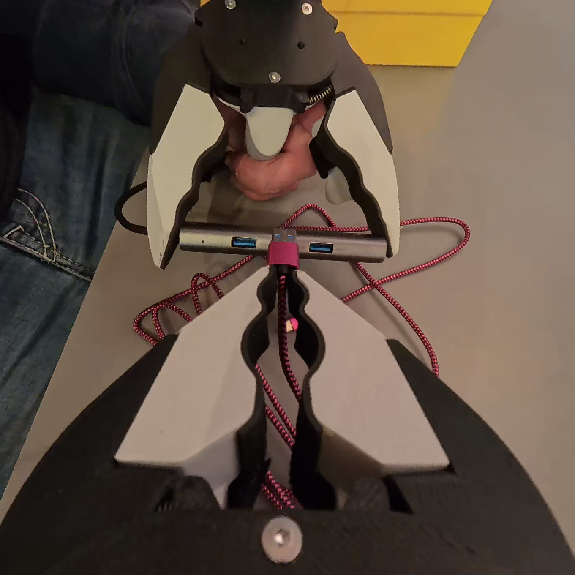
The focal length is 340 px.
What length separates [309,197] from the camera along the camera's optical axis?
29.9cm

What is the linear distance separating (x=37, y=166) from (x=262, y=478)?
310mm

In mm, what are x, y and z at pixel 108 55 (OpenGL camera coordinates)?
(-138, 176, -268)

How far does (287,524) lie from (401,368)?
0.156 feet

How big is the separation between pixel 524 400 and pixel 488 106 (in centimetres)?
31.0

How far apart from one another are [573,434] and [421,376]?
19.1cm

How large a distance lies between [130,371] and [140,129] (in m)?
0.351

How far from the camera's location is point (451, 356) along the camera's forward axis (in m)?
0.224

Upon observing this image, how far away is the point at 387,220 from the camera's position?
19.4 centimetres

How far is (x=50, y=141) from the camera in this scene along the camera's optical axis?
309 mm

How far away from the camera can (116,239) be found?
0.269 metres

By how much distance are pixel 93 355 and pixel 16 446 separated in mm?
101

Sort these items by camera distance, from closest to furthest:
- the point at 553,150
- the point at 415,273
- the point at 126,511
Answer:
the point at 126,511 < the point at 415,273 < the point at 553,150

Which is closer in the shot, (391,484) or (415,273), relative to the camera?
(391,484)

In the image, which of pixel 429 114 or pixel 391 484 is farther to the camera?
pixel 429 114

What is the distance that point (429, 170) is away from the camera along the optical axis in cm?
31.8

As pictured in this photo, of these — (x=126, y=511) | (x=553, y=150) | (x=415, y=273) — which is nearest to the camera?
(x=126, y=511)

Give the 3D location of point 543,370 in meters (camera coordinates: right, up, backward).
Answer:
(0.164, -0.054, -0.220)

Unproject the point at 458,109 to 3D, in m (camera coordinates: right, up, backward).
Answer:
(0.176, 0.182, -0.367)

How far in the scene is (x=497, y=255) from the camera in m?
0.269

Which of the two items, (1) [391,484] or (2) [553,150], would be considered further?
(2) [553,150]

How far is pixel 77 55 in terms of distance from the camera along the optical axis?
272mm

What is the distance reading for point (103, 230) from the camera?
1.043ft
